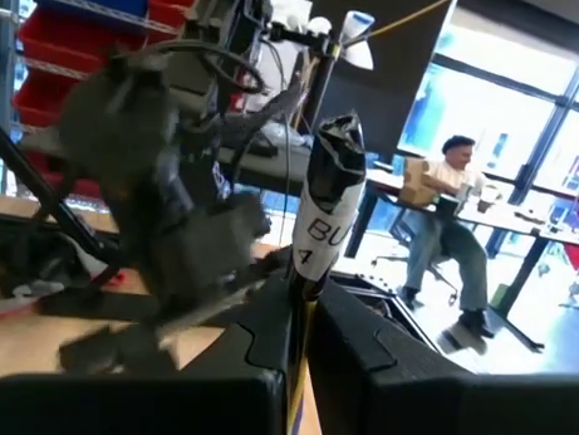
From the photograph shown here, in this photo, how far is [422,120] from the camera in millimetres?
3584

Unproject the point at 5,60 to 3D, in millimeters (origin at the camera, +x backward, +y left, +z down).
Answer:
(-2149, 1586, -875)

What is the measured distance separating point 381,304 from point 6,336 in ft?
1.775

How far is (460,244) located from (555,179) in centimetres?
206.7

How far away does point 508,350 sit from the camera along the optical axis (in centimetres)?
268.3

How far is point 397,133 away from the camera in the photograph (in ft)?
11.230

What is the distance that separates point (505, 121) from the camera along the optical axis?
372.9 centimetres

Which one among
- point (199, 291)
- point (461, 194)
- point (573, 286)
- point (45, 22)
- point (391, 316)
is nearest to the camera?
point (199, 291)

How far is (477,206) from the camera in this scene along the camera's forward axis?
257.0cm

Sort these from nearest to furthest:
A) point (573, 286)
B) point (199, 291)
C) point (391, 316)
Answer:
point (199, 291) → point (391, 316) → point (573, 286)

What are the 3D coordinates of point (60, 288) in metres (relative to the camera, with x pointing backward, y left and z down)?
(-0.473, 0.277, 0.086)

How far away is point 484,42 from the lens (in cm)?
342.0

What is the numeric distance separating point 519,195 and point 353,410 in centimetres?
446.9

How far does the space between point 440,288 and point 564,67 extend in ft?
7.577

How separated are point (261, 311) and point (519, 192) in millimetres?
4463

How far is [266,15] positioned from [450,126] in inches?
139.03

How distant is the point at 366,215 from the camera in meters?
2.740

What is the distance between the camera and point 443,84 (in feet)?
11.505

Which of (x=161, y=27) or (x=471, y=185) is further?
(x=471, y=185)

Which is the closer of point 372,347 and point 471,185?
point 372,347

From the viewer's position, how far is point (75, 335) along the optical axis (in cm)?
43.4

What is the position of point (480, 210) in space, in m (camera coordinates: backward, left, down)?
(-2.581, -1.166, -0.043)
